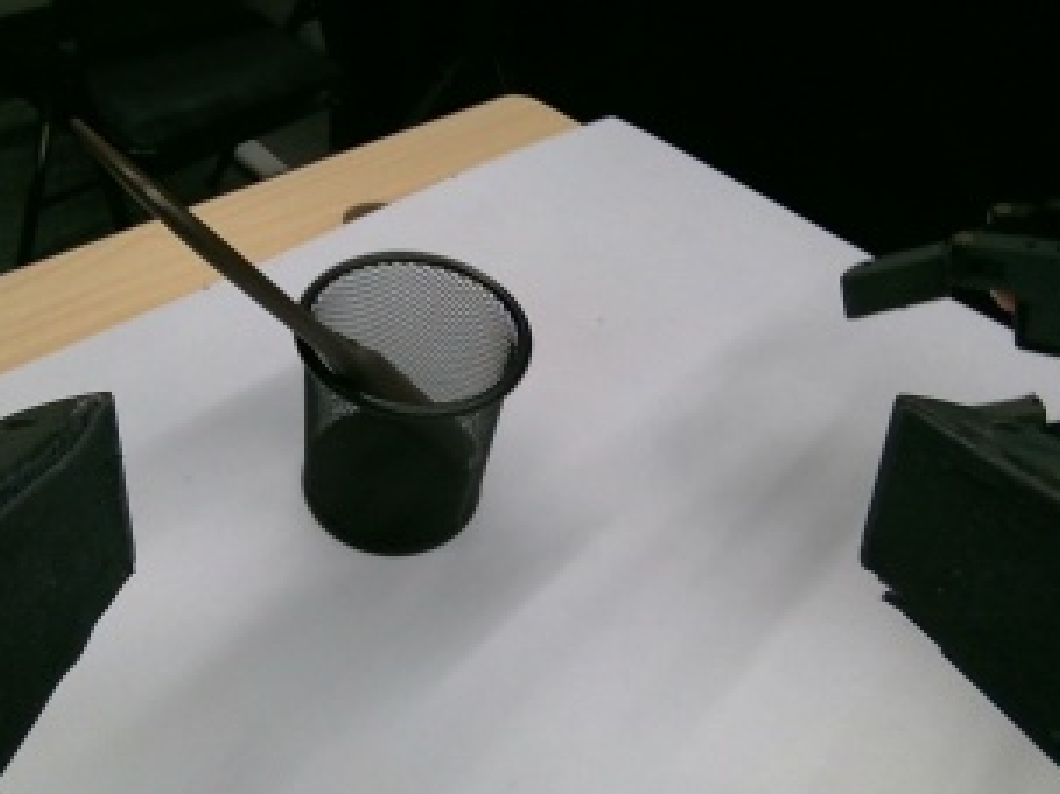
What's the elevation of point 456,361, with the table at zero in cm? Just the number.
6

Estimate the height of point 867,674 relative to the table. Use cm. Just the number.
0

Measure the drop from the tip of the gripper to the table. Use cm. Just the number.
21

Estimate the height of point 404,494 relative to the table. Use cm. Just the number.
4

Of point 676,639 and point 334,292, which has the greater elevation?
point 334,292

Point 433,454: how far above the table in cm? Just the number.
7

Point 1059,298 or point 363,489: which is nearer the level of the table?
point 363,489

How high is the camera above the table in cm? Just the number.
29

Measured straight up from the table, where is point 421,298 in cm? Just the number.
8

